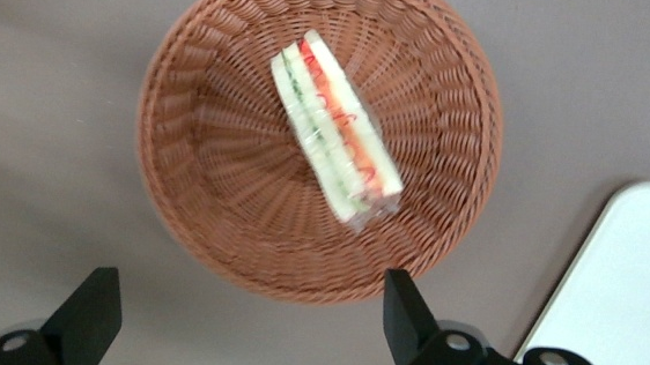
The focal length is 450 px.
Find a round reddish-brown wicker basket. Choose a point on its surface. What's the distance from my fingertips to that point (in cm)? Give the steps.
Where the fingertips would meet: pixel (255, 275), depth: about 16.3 cm
Round reddish-brown wicker basket: pixel (205, 184), depth: about 41.5 cm
Ahead = object depth - fingertip depth = 41.5 - 16.3 = 25.2 cm
Right of the fingertips: about -6.5 cm
Down from the fingertips: about -0.4 cm
Distance = sqrt(ahead^2 + right^2 + down^2) = sqrt(25.2^2 + (-6.5)^2 + (-0.4)^2) = 26.0 cm
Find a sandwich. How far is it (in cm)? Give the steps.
Pixel: (334, 126)
Opposite edges: (302, 147), (368, 115)
Size in pixels = sqrt((368 - 302)^2 + (147 - 115)^2) = 73 px
Physical size: about 5.2 cm
Distance from the camera = focal length * physical size / size in pixels = 450 * 5.2 / 73 = 32.1 cm
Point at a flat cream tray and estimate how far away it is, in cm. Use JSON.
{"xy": [611, 311], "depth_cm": 44.4}
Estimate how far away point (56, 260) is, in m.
0.46
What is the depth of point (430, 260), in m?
0.38
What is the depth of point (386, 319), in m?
0.14
